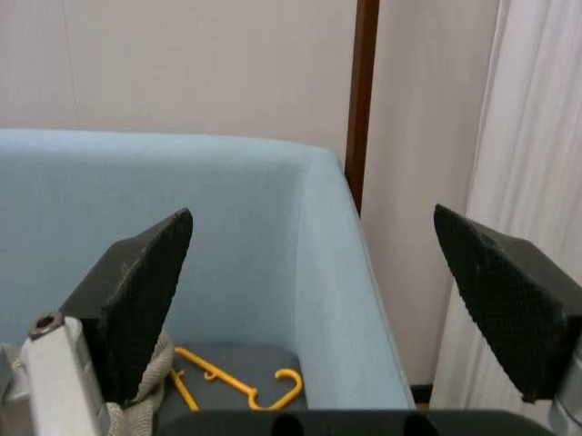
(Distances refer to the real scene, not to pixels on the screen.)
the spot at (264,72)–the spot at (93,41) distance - 36.0 cm
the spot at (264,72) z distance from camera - 64.7 cm
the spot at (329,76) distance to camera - 66.8 cm
